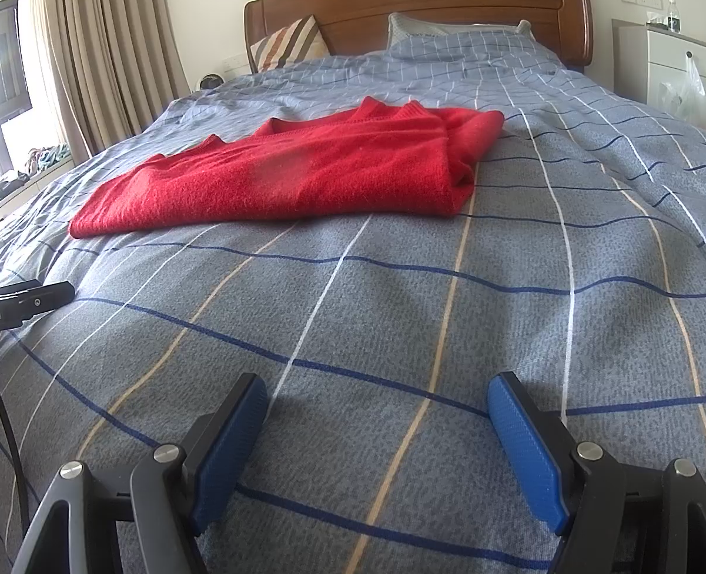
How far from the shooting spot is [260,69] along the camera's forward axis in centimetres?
159.4

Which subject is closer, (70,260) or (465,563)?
(465,563)

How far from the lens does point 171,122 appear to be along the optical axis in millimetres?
1065

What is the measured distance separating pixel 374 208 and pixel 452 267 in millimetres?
59

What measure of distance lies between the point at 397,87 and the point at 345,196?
0.615 m

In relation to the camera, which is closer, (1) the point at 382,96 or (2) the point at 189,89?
(1) the point at 382,96

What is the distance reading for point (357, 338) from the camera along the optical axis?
121 mm

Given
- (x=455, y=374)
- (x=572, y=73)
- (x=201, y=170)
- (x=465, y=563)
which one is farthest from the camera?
(x=572, y=73)

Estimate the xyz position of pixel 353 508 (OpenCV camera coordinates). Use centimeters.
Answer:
(-0.1, 5.3, 7.6)

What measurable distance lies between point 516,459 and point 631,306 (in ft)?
0.249

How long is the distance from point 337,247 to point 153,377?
9.8 centimetres

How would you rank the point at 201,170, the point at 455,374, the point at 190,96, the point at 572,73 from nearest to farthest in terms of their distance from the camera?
1. the point at 455,374
2. the point at 201,170
3. the point at 572,73
4. the point at 190,96

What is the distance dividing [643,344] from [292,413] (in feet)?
0.379

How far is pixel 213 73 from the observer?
198.7 centimetres

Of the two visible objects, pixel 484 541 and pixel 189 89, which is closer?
pixel 484 541

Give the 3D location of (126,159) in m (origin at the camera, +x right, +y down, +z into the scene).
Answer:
(-0.455, -0.250, 0.588)

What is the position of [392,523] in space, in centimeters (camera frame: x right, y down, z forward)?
(0.8, 5.5, 7.1)

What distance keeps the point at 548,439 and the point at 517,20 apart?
5.922ft

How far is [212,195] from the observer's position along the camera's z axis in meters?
0.212

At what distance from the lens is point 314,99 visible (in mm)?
667

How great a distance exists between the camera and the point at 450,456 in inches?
3.30

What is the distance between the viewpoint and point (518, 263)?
5.39 inches

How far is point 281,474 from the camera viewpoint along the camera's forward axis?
0.086 metres
